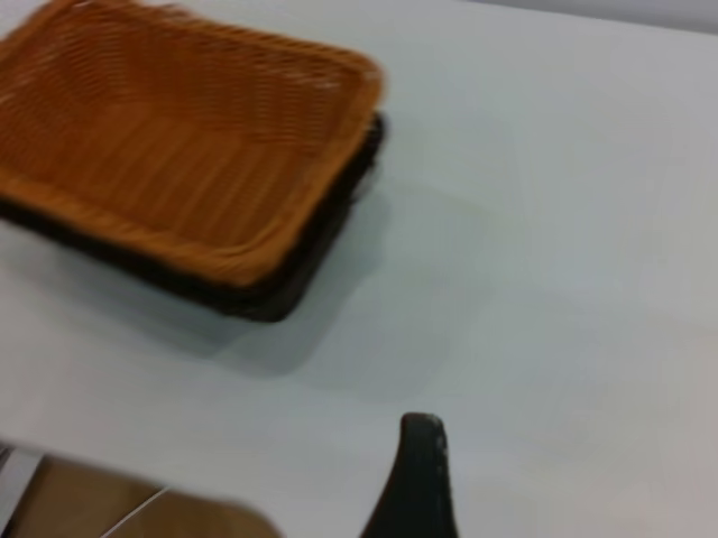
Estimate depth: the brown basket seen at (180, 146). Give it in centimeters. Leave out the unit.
59.5
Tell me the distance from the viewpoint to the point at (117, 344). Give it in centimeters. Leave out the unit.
51.6
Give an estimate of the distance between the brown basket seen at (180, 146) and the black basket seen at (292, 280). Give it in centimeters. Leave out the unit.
20.1
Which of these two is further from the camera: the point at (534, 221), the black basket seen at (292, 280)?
point at (534, 221)
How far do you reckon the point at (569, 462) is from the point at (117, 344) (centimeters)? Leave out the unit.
33.3
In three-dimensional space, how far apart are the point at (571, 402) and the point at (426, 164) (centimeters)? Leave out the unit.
23.8
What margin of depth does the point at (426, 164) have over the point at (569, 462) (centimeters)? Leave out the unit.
14.5
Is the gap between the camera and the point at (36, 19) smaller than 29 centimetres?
No
